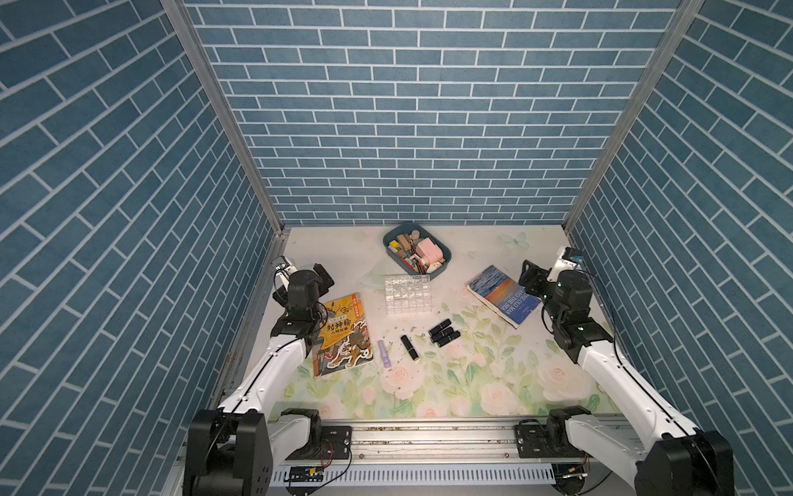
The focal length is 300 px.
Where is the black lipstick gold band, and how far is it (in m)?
(414, 354), 0.897 m
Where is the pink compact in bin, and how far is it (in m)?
(426, 249), 1.068 m
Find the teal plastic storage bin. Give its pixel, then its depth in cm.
(413, 247), 111.7 cm
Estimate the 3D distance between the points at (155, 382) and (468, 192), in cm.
104.4
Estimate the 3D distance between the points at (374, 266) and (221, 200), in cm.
51.8
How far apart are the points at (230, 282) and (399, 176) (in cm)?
65.2
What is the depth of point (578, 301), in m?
0.599
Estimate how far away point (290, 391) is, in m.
0.831
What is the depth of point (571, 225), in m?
1.247
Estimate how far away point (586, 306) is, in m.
0.608
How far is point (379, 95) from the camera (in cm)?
87.1
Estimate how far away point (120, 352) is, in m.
0.588
